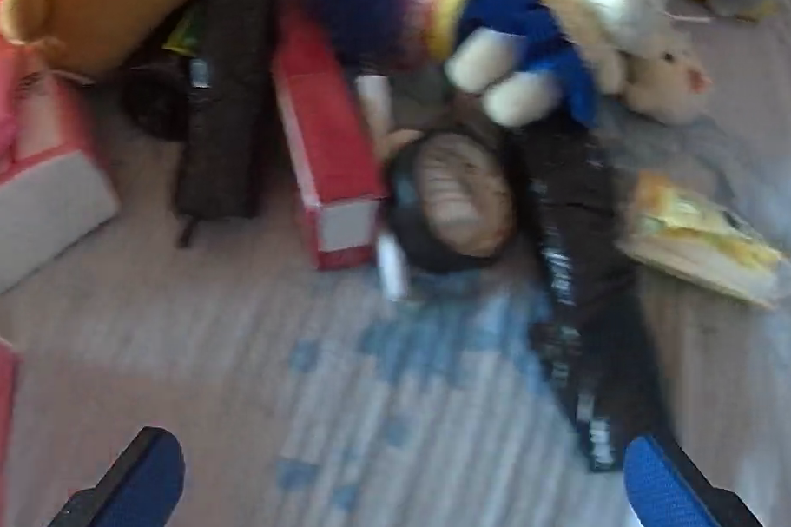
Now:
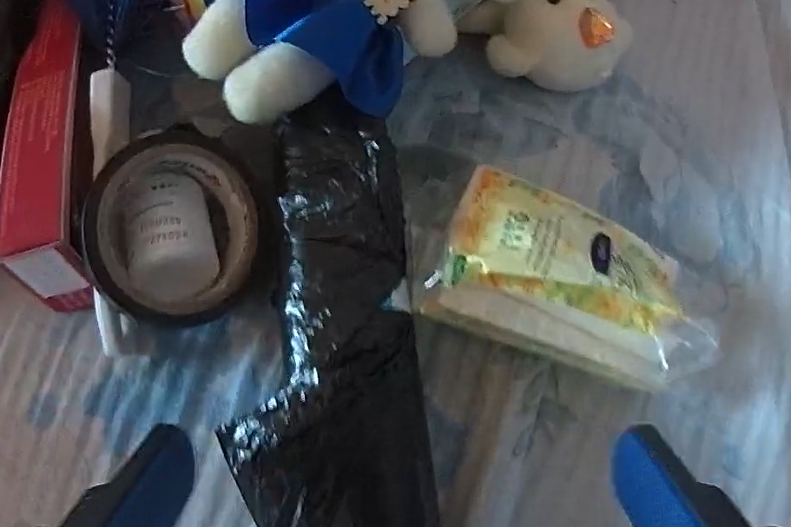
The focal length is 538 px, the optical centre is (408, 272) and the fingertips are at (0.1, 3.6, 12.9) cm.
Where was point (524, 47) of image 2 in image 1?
[650, 92]
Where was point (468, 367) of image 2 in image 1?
[654, 297]
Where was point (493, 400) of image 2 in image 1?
[671, 318]
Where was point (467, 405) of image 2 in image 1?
[659, 323]
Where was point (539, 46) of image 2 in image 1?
[660, 92]
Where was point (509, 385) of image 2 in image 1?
[678, 308]
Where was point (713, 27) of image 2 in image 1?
[754, 77]
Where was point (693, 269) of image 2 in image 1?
[772, 240]
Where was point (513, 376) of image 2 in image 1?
[680, 303]
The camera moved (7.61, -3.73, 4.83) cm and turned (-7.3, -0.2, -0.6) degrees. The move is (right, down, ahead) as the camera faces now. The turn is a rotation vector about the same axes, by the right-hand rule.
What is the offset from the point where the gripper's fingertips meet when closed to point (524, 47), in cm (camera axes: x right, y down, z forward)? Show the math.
Match in image 1: (650, 92)
Lens distortion: too large to triangulate
Depth by eye ≈ 16.2 cm
Right of the camera ≈ 3.8 cm
Down from the camera ≈ -7.4 cm
Offset = (right, down, depth) − fingertips = (3.8, -7.4, 16.2) − (0.1, 3.6, 12.9) = (3.7, -11.0, 3.3) cm
Between the fingers? no
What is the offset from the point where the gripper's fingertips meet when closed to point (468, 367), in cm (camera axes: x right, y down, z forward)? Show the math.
Match in image 1: (654, 297)
Lens distortion: too large to triangulate
Depth by eye ≈ 13.9 cm
Right of the camera = (x − centre x) × depth ÷ focal length = (468 − 408) × 13.9 ÷ 538 = 1.6 cm
Down from the camera = (y − centre y) × depth ÷ focal length = (367 − 272) × 13.9 ÷ 538 = 2.5 cm
Offset = (right, down, depth) − fingertips = (1.6, 2.5, 13.9) − (0.1, 3.6, 12.9) = (1.5, -1.1, 1.0) cm
Between the fingers? maybe
